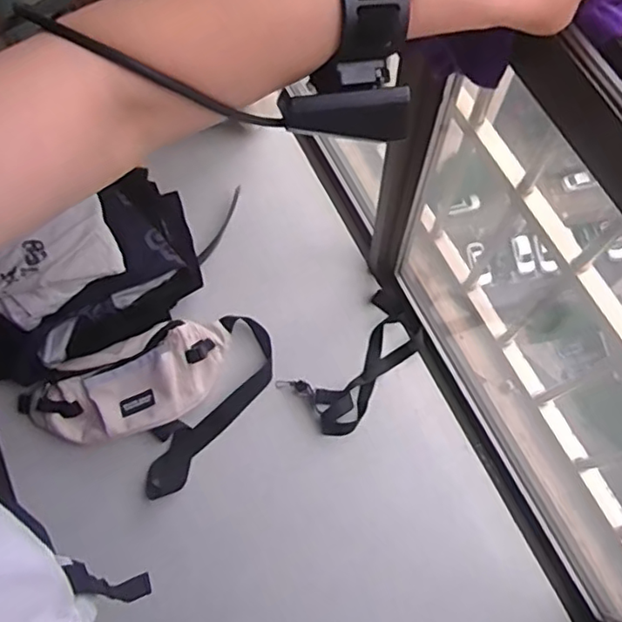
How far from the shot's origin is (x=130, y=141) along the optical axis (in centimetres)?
29.6

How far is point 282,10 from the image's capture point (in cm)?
27.6

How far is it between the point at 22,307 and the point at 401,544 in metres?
0.695

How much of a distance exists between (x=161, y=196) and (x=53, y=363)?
1.160 ft

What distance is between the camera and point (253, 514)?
3.038 ft

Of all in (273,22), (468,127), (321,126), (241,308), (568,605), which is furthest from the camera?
(241,308)

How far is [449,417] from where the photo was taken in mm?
987

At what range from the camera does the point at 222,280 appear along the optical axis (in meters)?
1.106

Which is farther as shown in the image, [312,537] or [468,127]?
[312,537]

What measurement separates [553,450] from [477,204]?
0.434 meters

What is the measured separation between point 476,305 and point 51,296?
705 millimetres

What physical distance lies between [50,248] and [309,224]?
450 mm

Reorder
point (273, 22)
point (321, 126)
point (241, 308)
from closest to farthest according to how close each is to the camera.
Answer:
point (273, 22) < point (321, 126) < point (241, 308)

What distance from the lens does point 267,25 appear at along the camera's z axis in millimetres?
277

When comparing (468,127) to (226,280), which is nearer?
(468,127)

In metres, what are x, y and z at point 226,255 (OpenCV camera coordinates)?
(-0.160, -0.105, 1.116)

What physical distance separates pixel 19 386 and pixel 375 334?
614 millimetres

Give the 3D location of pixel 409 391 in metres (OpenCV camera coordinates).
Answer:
(0.166, 0.136, 0.994)

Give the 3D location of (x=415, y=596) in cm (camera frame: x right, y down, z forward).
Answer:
(15.9, 43.3, 89.0)

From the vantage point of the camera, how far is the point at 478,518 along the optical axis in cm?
93.5

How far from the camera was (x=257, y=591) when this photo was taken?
0.892m

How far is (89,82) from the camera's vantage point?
0.260 meters

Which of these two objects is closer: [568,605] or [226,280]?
[568,605]
